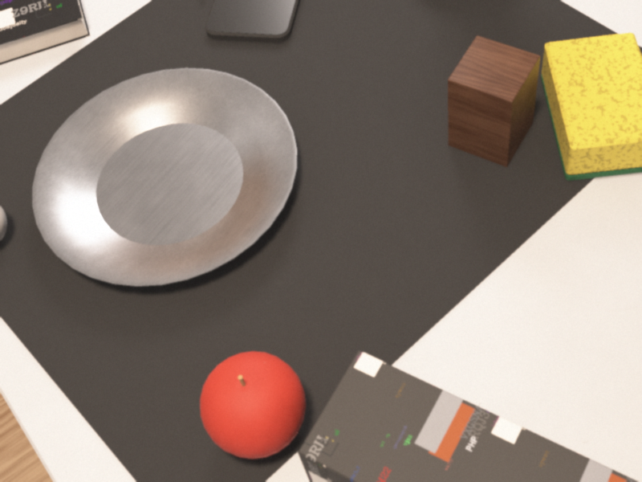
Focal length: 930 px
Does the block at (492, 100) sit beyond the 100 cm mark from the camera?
no
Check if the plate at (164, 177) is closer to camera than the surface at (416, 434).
no
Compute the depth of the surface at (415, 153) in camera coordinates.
66.3 cm
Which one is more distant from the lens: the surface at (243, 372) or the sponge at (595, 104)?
the sponge at (595, 104)
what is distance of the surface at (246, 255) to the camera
63.3 cm
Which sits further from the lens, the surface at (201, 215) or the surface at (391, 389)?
the surface at (201, 215)
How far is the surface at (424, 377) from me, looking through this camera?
57.1 cm
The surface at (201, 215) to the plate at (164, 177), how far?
4.7 cm
